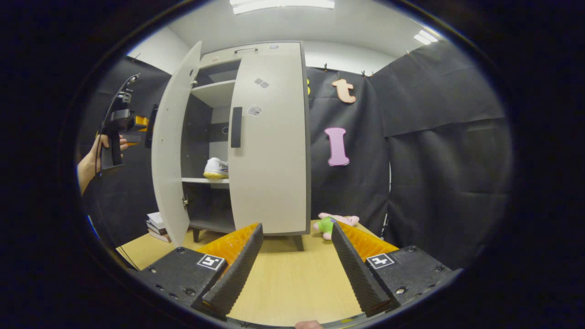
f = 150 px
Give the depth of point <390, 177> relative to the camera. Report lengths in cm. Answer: 97.8 cm.
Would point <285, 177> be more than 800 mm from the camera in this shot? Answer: No.
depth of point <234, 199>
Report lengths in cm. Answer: 44.4 cm.
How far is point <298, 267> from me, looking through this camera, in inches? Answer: 15.3 in.
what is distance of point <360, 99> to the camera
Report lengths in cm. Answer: 99.4 cm.
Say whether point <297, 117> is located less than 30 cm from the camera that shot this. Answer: No.
